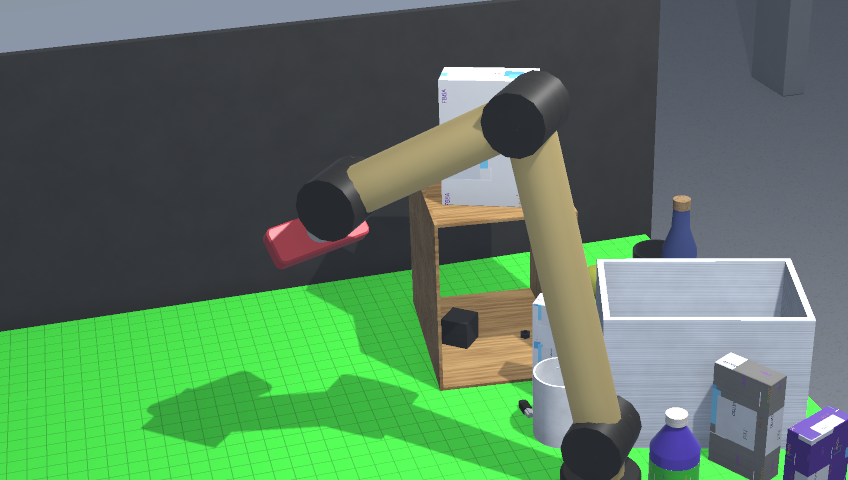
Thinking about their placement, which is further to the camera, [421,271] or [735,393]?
[421,271]

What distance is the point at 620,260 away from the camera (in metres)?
2.097

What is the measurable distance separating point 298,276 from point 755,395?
972 millimetres

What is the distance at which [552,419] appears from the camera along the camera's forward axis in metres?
2.003

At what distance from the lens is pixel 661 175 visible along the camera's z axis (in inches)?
180.36

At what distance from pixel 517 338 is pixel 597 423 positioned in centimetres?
49.3

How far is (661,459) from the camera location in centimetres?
178.7

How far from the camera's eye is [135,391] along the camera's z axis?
221.4 centimetres

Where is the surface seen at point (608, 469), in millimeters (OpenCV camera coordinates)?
(254, 316, 1841)

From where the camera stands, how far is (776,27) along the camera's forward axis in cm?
522.1

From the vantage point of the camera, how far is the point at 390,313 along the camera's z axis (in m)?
2.428

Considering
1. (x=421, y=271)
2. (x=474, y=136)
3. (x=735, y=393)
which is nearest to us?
(x=474, y=136)

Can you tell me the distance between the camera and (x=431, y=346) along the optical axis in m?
2.244

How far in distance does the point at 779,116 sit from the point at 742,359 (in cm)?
333.0

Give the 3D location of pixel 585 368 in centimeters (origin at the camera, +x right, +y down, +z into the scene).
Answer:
(21.9, 17.4, 181.0)

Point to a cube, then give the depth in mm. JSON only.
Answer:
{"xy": [459, 328], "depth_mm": 2280}

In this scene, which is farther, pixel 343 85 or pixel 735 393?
pixel 343 85

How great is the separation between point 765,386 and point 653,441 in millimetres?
183
